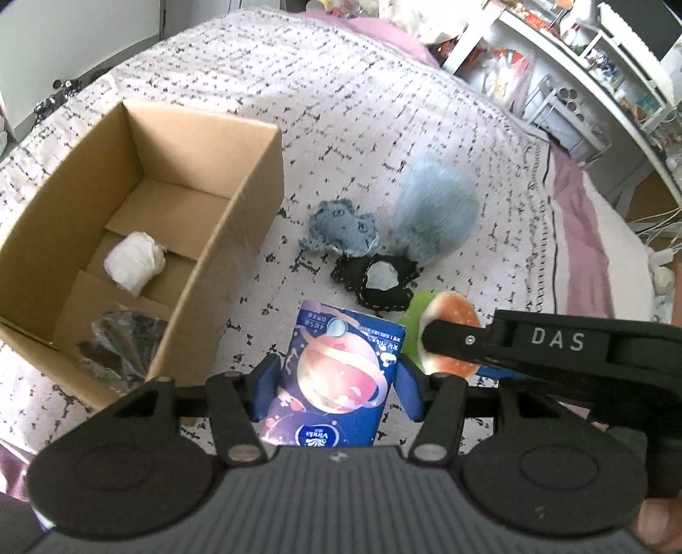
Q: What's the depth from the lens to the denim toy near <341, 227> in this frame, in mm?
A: 262
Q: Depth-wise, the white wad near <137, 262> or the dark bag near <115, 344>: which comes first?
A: dark bag
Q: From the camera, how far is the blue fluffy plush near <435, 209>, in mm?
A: 241
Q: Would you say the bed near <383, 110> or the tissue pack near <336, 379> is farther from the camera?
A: bed
